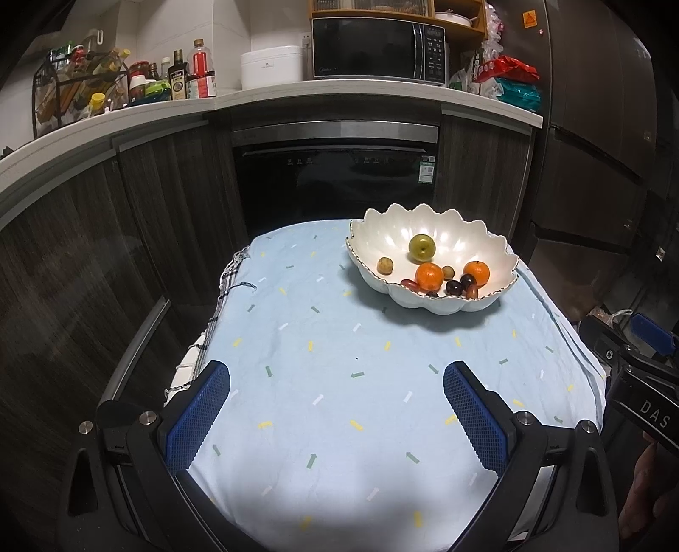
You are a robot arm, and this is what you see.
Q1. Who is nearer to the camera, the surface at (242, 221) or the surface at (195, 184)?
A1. the surface at (195, 184)

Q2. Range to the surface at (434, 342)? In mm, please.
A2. 316 millimeters

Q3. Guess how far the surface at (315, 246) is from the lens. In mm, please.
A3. 501 millimeters

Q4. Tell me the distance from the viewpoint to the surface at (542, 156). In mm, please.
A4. 526 millimeters

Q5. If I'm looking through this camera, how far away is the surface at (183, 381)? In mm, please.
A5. 272 millimeters

